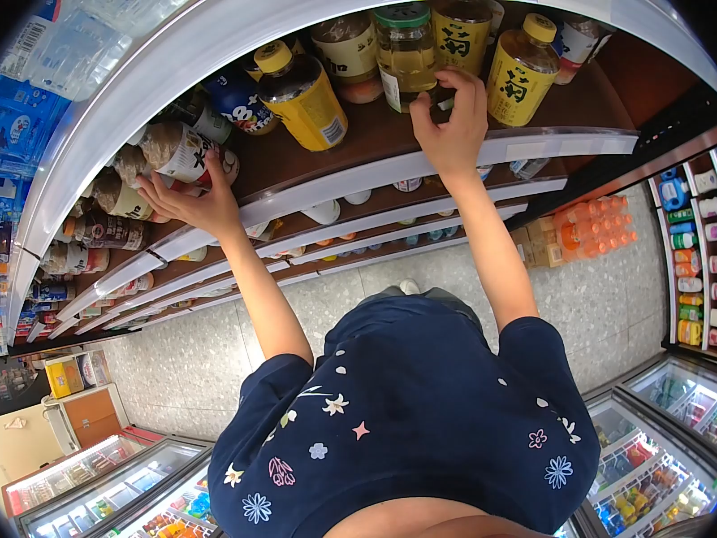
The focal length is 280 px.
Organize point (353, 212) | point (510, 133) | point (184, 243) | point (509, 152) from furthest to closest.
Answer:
point (353, 212) → point (184, 243) → point (509, 152) → point (510, 133)

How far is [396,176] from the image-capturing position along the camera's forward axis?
0.335 metres

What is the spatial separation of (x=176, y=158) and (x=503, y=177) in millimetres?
660

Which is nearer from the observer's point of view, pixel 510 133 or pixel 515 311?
pixel 510 133

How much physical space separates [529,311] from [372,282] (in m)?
1.190

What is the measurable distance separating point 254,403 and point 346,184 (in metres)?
0.287

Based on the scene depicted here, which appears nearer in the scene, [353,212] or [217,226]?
[217,226]

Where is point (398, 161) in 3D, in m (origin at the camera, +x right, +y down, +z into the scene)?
(0.051, -0.136, 0.326)

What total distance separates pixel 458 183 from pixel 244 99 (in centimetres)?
27.4

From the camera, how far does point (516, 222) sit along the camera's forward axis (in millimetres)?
1078

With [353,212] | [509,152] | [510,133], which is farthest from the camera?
[353,212]

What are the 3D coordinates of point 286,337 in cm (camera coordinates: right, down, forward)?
(-10.3, 9.7, 37.6)

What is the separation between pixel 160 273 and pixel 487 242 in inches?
40.44

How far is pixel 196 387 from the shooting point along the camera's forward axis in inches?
75.64

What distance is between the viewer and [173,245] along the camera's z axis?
0.414 metres

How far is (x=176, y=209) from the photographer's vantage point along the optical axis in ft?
0.953

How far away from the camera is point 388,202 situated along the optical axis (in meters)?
0.657

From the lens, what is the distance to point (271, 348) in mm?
376

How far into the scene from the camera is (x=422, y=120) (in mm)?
247

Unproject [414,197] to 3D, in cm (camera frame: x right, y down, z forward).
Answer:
(13.8, -17.8, 65.9)

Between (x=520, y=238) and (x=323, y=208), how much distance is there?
38.53 inches

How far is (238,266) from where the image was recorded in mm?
354

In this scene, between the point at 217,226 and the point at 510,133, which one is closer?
the point at 510,133
